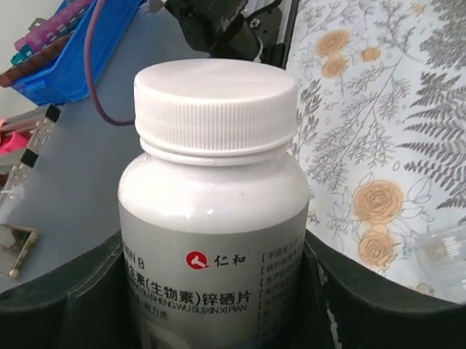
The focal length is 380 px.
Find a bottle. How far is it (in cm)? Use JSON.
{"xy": [214, 197], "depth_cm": 7.9}
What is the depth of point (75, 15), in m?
0.777
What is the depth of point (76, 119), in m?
0.716
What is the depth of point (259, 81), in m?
0.084
